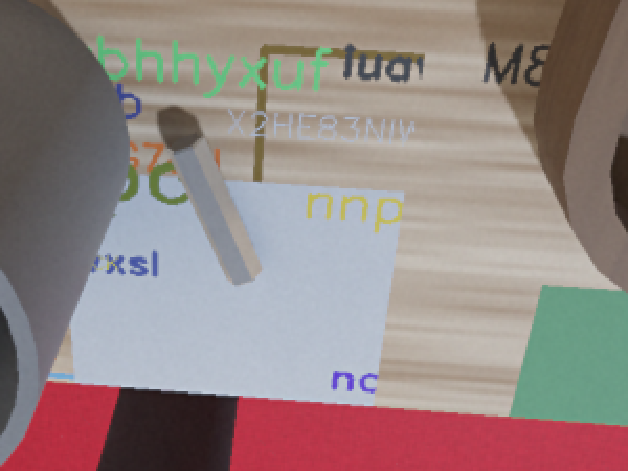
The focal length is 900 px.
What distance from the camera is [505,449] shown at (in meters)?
1.293

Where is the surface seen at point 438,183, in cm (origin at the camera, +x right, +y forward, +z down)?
(2.7, 19.7, -1.1)

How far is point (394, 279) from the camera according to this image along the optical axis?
0.209 meters

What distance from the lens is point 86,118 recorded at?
0.166 metres

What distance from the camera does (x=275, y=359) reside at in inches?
8.70

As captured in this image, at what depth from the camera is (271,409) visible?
1261mm

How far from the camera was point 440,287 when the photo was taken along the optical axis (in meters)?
0.210

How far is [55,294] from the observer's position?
13.6cm

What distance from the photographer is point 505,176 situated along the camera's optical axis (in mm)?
196

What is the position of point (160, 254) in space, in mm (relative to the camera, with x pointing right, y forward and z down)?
(-36, 206, 4)

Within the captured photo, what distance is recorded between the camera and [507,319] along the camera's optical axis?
214mm
